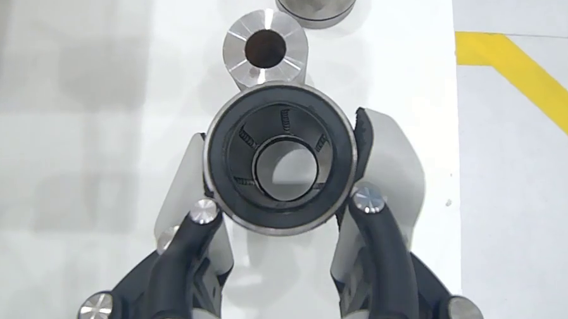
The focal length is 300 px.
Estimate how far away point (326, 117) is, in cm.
9.8
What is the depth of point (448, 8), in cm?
18.2
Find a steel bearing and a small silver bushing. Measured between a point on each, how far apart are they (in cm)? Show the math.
Steel bearing: pixel (279, 158), depth ≈ 15.2 cm
Small silver bushing: pixel (265, 49), depth ≈ 13.5 cm
Gap across the image ≈ 5.0 cm
Depth gap = 15.2 - 13.5 = 1.7 cm
Total distance = √(gap across the image² + depth gap²) = √(5.0² + 1.7²) = 5.3 cm
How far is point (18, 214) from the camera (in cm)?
17.6
